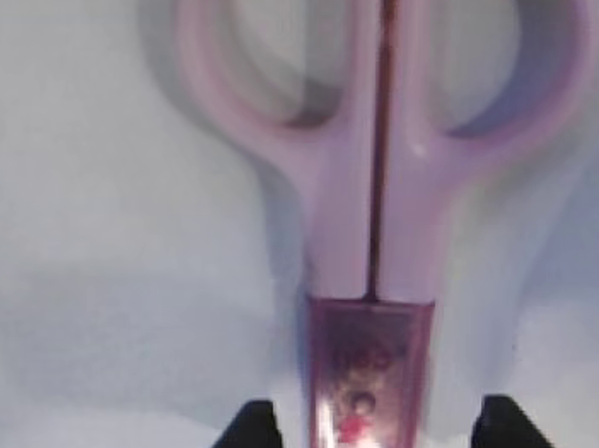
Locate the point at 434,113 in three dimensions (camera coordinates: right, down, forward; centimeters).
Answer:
(1.8, -1.5, 11.1)

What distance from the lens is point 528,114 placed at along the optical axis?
10.8 centimetres

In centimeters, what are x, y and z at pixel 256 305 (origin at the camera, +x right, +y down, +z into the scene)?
(-0.6, 1.2, 12.5)

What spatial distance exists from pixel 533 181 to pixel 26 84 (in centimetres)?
6.9

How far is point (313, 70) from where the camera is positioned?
0.363 ft

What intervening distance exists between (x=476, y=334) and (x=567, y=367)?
0.01m

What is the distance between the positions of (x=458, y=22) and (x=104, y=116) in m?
0.05

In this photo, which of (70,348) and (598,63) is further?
(70,348)

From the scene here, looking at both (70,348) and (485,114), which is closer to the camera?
(485,114)

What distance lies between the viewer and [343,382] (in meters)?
0.12

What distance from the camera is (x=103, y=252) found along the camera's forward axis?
4.91 inches

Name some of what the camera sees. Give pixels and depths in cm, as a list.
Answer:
- pink scissors [376,196]: 11.4 cm

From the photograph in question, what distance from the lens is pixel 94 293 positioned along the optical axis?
127 millimetres

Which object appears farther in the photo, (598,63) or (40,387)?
(40,387)

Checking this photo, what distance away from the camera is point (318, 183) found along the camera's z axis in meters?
0.11

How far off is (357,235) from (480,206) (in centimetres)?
1.8

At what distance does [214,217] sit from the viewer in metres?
0.12

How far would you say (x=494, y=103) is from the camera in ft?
0.36
